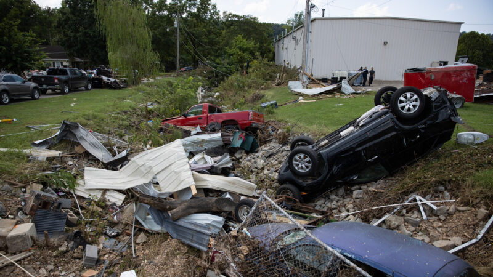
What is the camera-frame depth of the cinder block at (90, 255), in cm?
478.9
